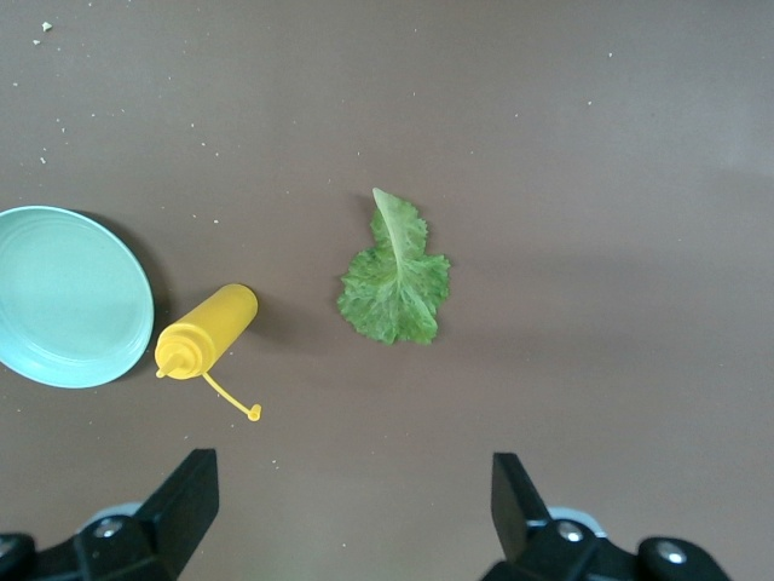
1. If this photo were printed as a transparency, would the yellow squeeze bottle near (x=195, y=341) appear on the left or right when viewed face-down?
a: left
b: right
b
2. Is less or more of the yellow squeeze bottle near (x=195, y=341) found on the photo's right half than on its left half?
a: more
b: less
b
